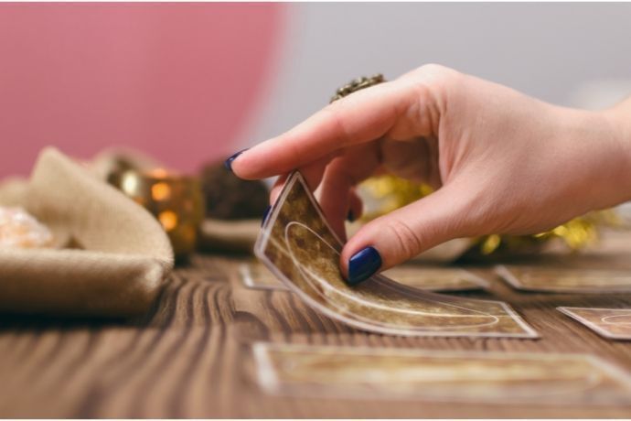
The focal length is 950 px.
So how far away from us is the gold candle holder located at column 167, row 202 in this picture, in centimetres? Its depth is about 49.7cm.
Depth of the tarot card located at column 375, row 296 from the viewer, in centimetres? Roughly 36.7cm from the viewpoint.
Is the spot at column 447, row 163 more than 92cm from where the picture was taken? No.
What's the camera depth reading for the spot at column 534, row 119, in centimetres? It's about 38.7cm away.
